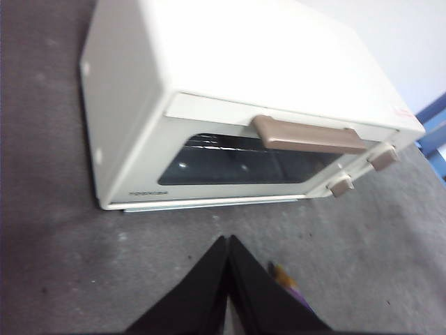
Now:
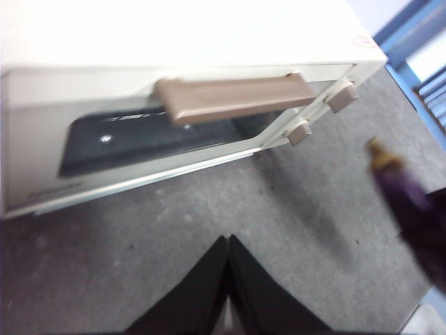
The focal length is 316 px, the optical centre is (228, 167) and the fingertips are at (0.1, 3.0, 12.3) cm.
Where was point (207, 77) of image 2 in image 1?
[288, 118]
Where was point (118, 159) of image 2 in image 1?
[199, 178]
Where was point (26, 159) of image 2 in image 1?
[148, 160]
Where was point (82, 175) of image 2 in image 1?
[172, 185]
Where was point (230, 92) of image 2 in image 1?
[303, 132]
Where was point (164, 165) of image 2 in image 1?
[227, 192]
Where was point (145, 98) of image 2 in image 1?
[241, 129]
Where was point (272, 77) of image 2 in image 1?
[334, 128]
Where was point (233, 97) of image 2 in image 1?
[305, 135]
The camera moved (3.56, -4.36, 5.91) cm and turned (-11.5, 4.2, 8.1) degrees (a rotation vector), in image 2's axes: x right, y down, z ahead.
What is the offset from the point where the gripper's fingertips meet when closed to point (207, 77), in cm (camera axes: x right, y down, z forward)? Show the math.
In image 1: (288, 118)
Lens distortion: small
With the camera's turn undone = (288, 118) rotated by (11.5, -4.2, -8.1) degrees = (255, 44)
Parallax in x = 255 - 207 = 48 px
Pixels from centre = 255 - 228 = 27 px
Depth = (focal length × move right - pixels from centre × move ahead) / parallax = (316 × 3.56 - 27 × 5.91) / 48 = (1124.96 - 159.57) / 48 = 965.39 / 48 = 20.1 cm
Right of the camera = (x - centre x) × depth / focal length = (207 - 228) × 20.1 / 316 = -1.3 cm
Down from the camera = (y - centre y) × depth / focal length = (77 - 167) × 20.1 / 316 = -5.7 cm
From the fingertips = (right, down, depth) - fingertips = (-1.3, -5.7, 20.1) - (0.1, 3.0, 12.3) = (-1.4, -8.7, 7.8) cm
Between the fingers? no
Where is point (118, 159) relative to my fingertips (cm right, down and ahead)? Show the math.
In image 1: (199, 178)
Lens distortion: small
With the camera's turn undone = (199, 178) rotated by (11.5, -4.2, -8.1) degrees = (172, 120)
Parallax in x = 172 - 118 = 54 px
Pixels from centre = 172 - 228 = -56 px
Depth = (focal length × move right - pixels from centre × move ahead) / parallax = (316 × 3.56 - (-56) × 5.91) / 54 = (1124.96 - (-330.96)) / 54 = 1455.92 / 54 = 27.0 cm
Right of the camera = (x - centre x) × depth / focal length = (118 - 228) × 27.0 / 316 = -9.4 cm
Down from the camera = (y - centre y) × depth / focal length = (159 - 167) × 27.0 / 316 = -0.7 cm
From the fingertips = (right, down, depth) - fingertips = (-9.4, -0.7, 27.0) - (0.1, 3.0, 12.3) = (-9.5, -3.7, 14.7) cm
Between the fingers? no
